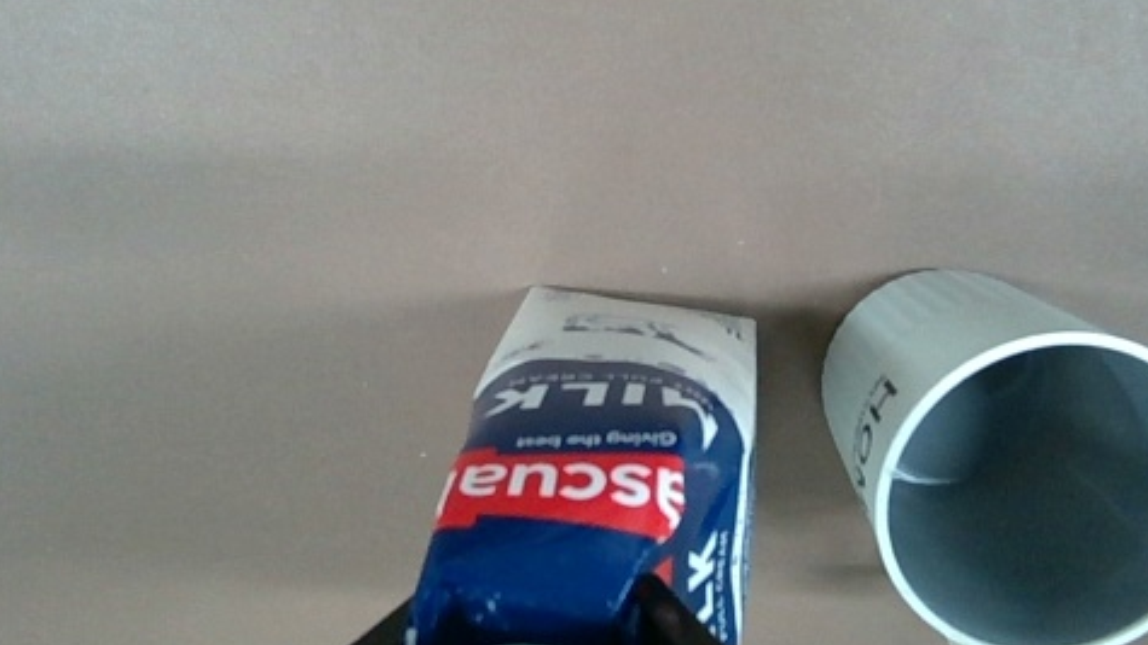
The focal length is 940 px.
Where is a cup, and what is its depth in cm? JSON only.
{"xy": [1038, 491], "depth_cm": 28.3}
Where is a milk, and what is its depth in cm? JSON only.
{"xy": [603, 477], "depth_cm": 14.5}
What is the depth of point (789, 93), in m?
0.294
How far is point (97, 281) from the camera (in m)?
0.320
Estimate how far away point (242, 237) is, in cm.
31.4
